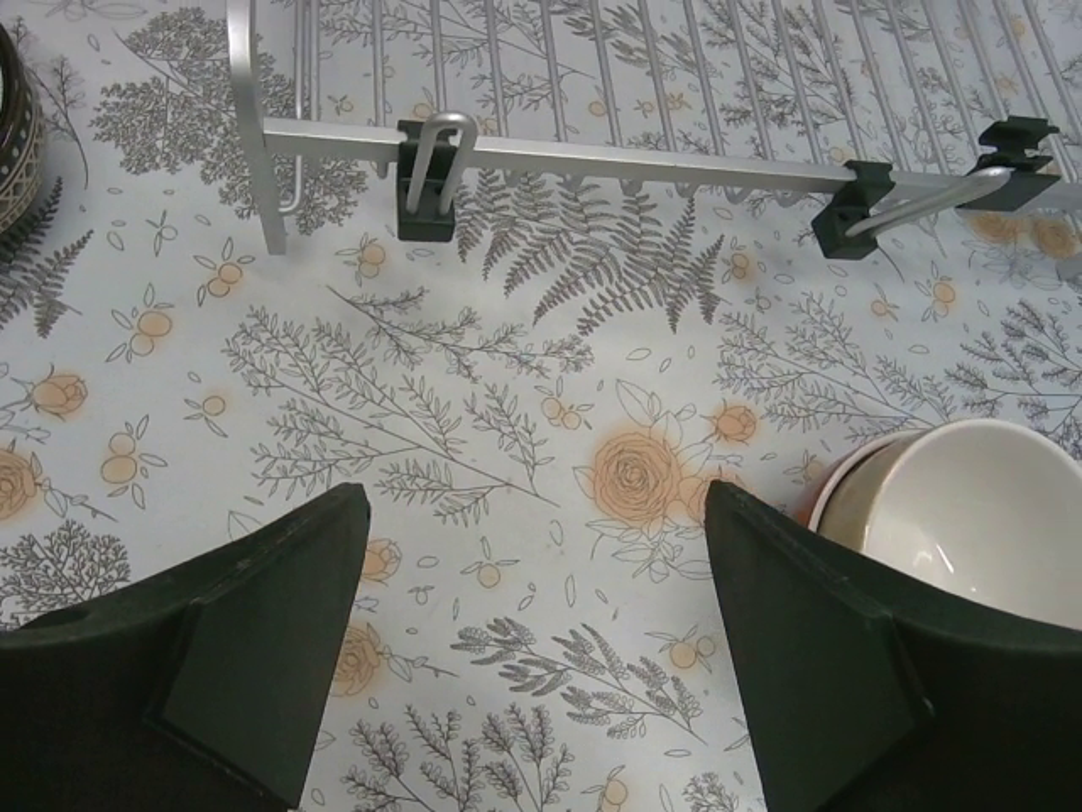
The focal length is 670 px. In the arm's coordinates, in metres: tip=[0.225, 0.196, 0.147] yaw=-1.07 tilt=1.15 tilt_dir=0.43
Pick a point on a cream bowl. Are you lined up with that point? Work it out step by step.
Cream bowl: at (966, 523)
Going straight down, the gripper lands at: (486, 544)
Gap right in the picture: about 0.189 m
Gap up in the picture: about 0.008 m
Picture right, in the arm's axes = (cos(yaw), sin(yaw)) = (cos(-1.07), sin(-1.07)) = (0.480, -0.877)
Picture up, in the arm's axes = (-sin(yaw), cos(yaw)) = (0.877, 0.480)
Move = gap right * picture right + gap up * picture up = 0.189 * (0.480, -0.877) + 0.008 * (0.877, 0.480) = (0.098, -0.162) m
New position = tip + move = (0.225, 0.196) + (0.098, -0.162) = (0.323, 0.034) m
Distance to move = sqrt(0.098^2 + (-0.162)^2) = 0.189 m
Lined up (within 0.02 m)? 0.189 >= 0.02, so no
